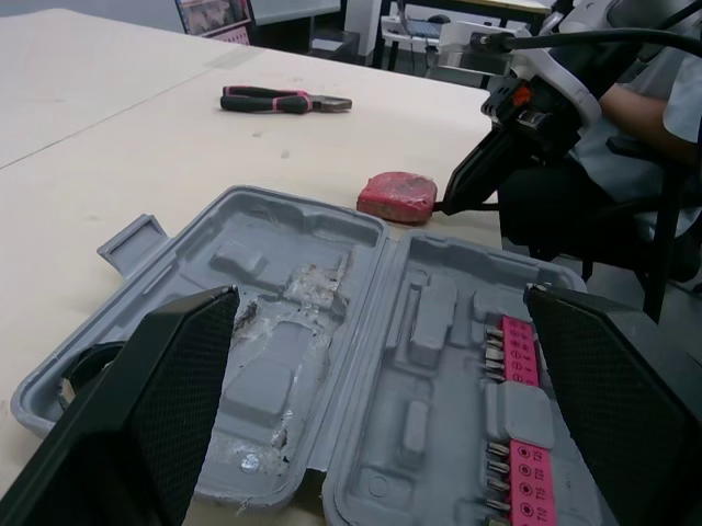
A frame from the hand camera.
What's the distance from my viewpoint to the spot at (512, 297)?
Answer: Roughly 26.7cm.
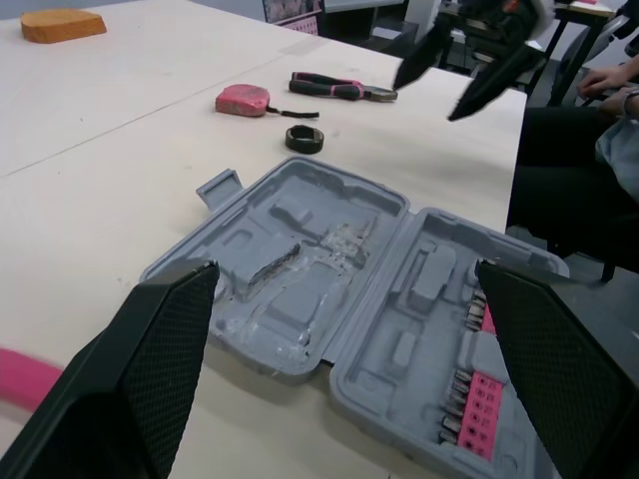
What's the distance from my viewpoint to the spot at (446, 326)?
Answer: Roughly 25.2cm.
